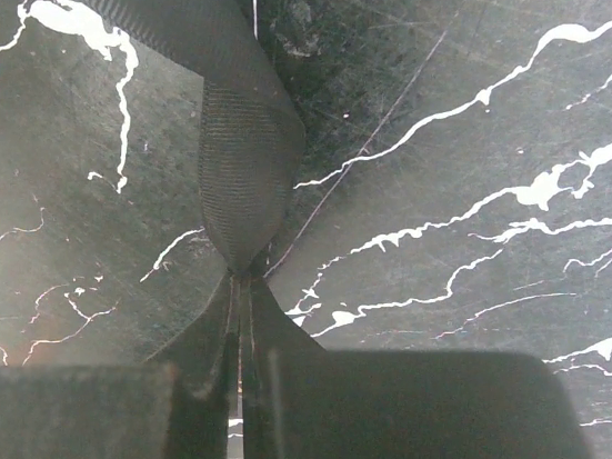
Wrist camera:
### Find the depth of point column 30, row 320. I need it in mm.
It's roughly 185 mm from the lens.

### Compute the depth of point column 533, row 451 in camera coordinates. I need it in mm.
Point column 533, row 451 sits about 32 mm away.

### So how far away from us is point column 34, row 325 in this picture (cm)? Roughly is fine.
Estimated at 19 cm.

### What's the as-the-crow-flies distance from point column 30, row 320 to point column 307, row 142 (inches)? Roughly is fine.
About 6 in, straight-line.

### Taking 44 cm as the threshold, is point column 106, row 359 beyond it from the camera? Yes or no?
No

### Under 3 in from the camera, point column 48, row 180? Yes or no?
No

